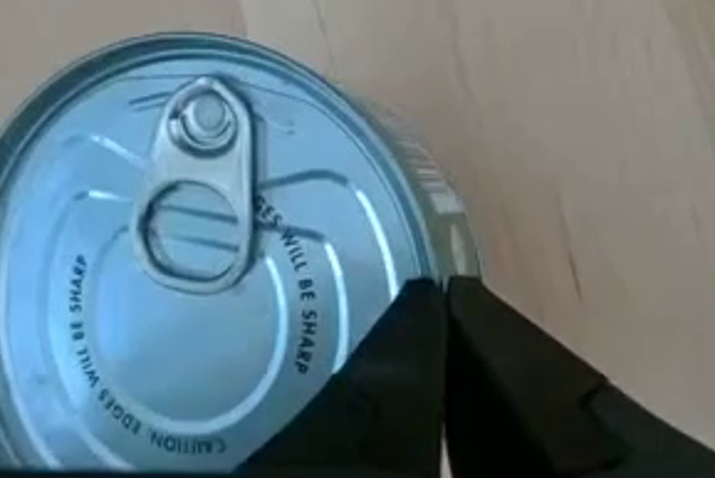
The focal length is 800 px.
Give your best guess for how wide the silver pull-tab lid is. Tell me briefly.
Answer: 1.7 cm wide.
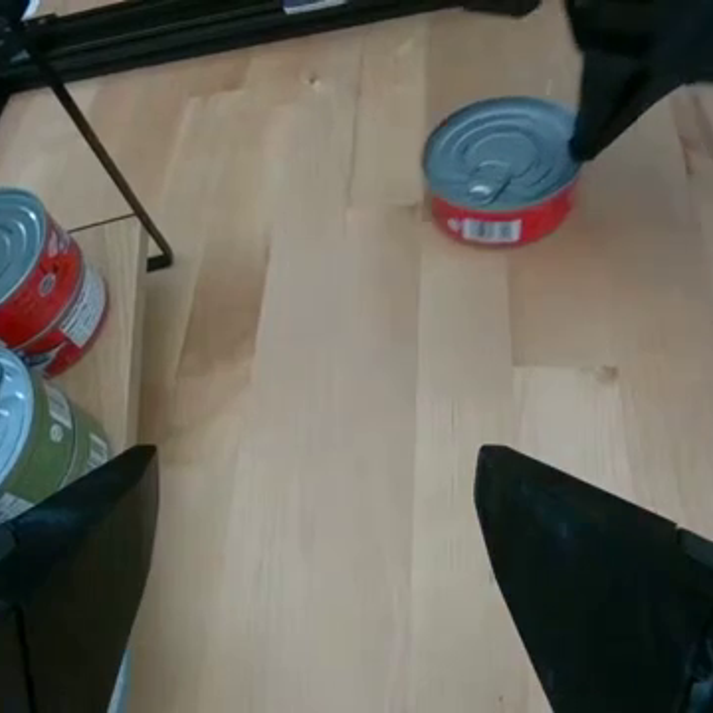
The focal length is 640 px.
Give your best guess for how wide the top tin at pixel 502,165 is. Tell me briefly.
Answer: 7.5 cm wide.
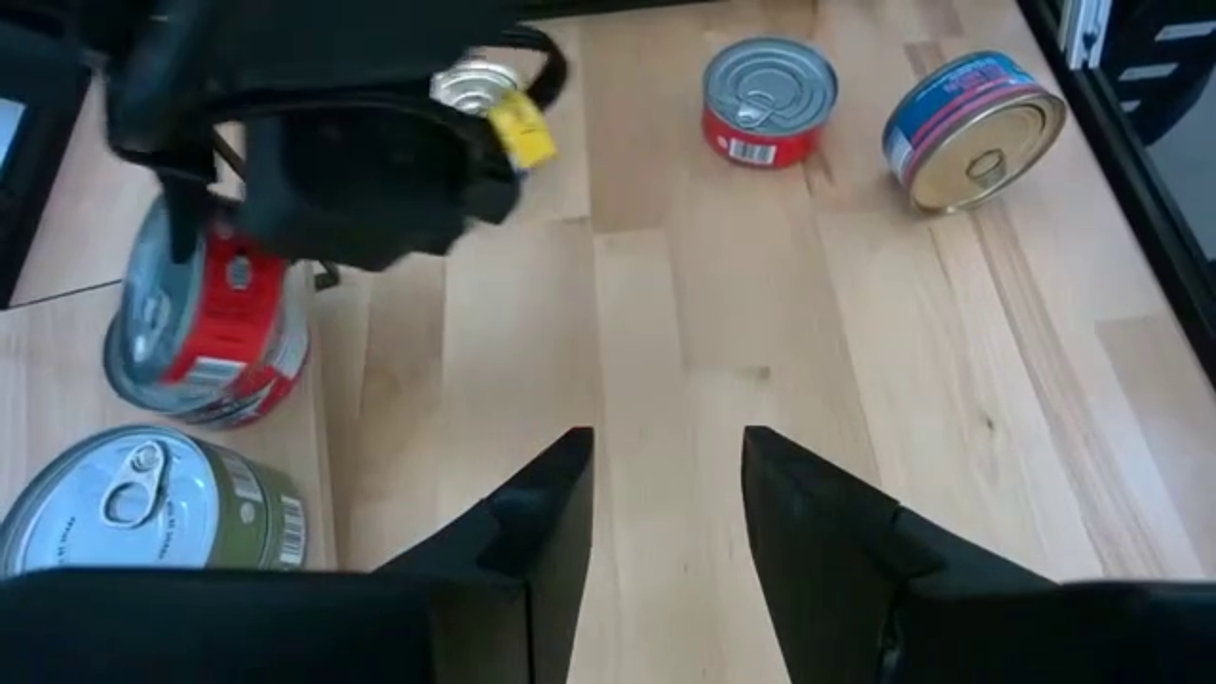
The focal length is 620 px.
Give your best guess for how wide the silver lid at pixel 770,76 is. Tell me briefly.
Answer: 8.3 cm wide.
